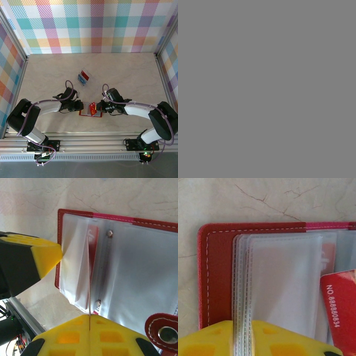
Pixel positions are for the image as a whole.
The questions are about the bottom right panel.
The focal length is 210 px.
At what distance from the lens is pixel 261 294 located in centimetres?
9.3

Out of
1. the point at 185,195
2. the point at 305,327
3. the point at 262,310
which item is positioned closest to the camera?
the point at 185,195

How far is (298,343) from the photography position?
0.07m

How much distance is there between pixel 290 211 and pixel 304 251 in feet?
0.08

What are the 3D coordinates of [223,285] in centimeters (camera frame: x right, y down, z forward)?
(-1.8, 0.8, 8.7)

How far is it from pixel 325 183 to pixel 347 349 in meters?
0.09

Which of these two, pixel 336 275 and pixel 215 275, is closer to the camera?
pixel 215 275

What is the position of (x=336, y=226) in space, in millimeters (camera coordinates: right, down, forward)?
(42, -25, 130)

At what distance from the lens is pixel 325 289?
0.12 m

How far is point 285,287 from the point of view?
3.98 inches

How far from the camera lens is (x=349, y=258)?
0.14 m

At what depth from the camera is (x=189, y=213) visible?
77 mm

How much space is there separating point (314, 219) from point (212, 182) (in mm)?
65

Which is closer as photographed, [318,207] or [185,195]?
[185,195]

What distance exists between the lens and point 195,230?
8.0 centimetres

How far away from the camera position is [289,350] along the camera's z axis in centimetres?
7.5

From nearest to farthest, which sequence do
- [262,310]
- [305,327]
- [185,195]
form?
[185,195] < [262,310] < [305,327]

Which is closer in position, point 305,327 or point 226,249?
point 226,249

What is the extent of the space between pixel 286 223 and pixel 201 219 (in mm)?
46

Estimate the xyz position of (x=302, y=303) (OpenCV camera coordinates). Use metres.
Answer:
(0.018, 0.018, 0.110)

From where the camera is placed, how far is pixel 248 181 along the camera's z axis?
0.294 ft

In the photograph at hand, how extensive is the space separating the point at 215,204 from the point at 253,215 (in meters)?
0.02

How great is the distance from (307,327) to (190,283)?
68 mm
